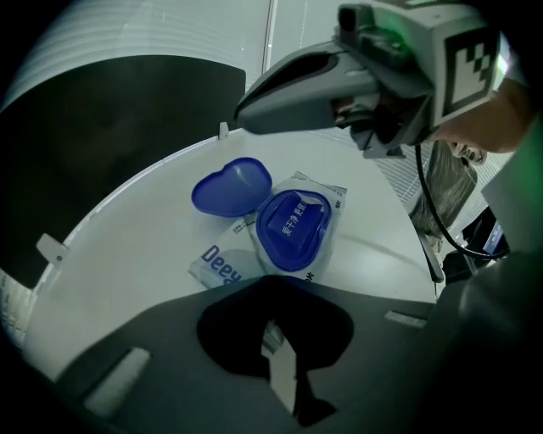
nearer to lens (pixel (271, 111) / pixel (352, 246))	pixel (271, 111)
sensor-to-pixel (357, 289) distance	11.1 cm
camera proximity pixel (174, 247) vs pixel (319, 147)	pixel (174, 247)
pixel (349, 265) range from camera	13.0 cm
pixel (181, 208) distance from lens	15.8 cm
